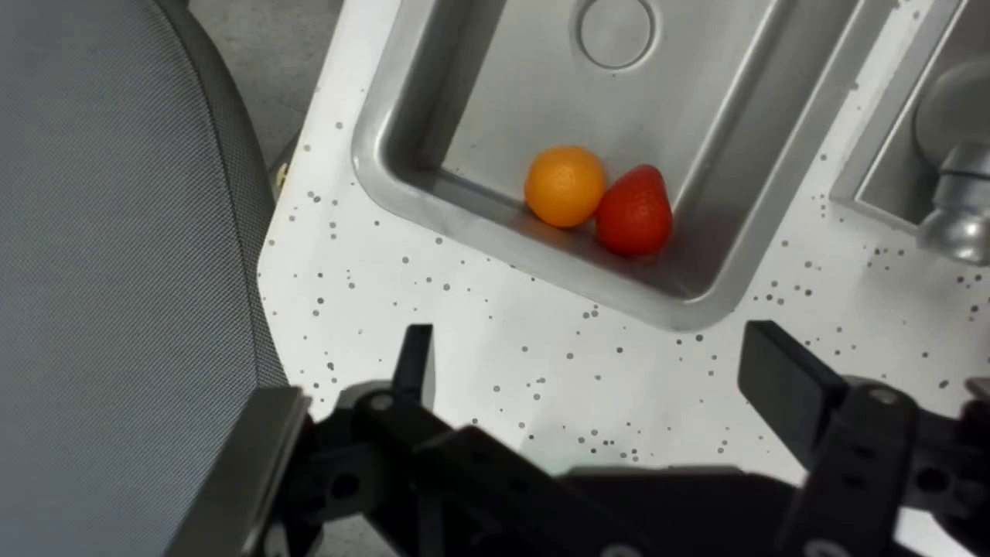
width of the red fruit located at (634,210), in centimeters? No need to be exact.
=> ~3cm
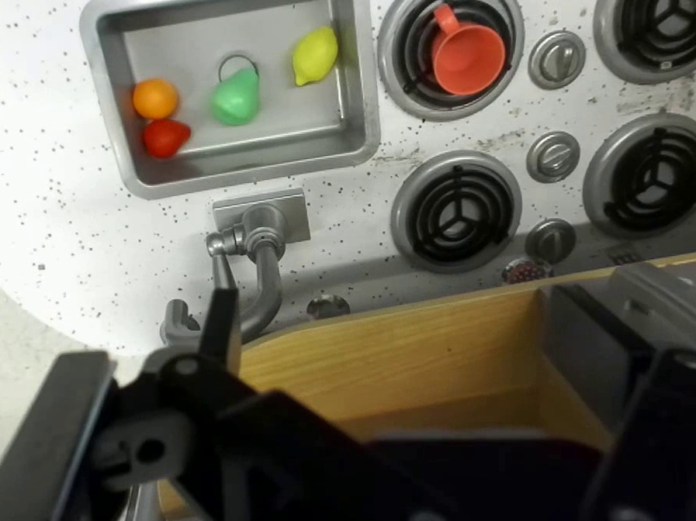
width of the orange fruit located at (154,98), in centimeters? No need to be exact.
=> ~4cm
